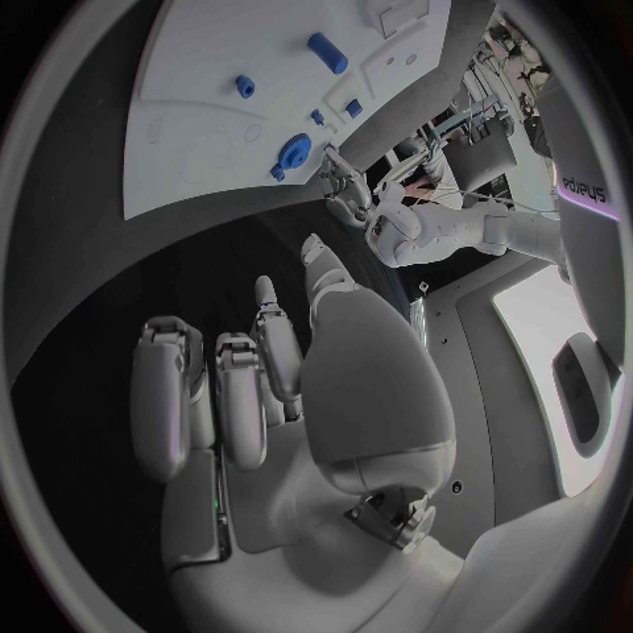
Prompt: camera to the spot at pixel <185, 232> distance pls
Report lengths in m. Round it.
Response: approximately 0.23 m

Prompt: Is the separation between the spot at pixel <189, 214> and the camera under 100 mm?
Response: nope

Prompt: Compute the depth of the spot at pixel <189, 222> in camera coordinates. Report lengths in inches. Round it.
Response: approximately 9 in

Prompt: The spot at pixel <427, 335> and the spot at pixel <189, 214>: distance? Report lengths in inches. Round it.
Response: approximately 108 in

